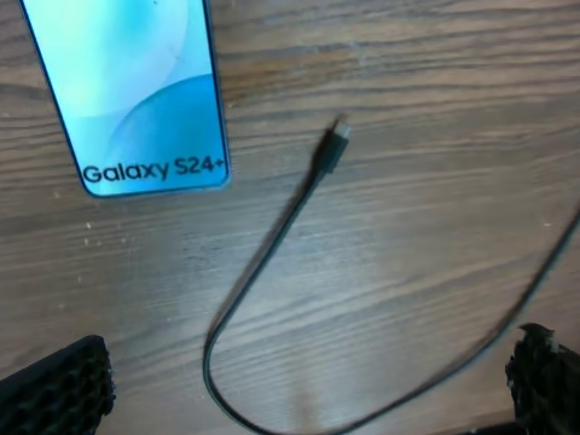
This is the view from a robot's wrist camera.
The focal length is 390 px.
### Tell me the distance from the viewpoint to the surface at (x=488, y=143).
22.6 centimeters

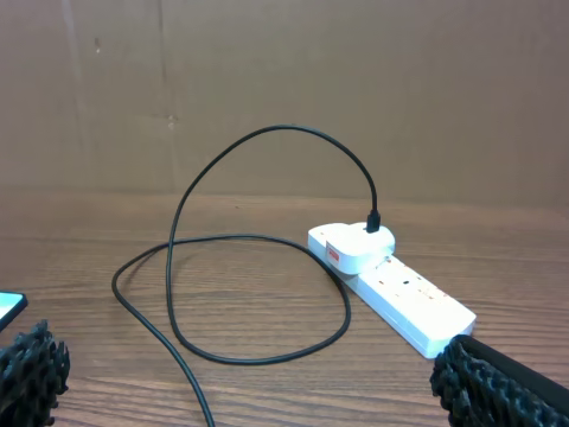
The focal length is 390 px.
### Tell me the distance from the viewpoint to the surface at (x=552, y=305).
41.1 centimeters

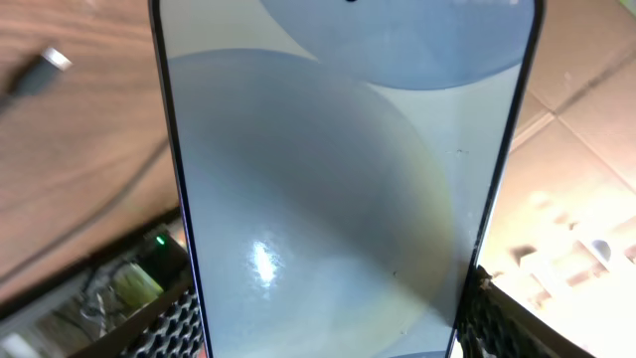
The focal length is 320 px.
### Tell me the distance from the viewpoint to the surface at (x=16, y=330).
35.3 centimeters

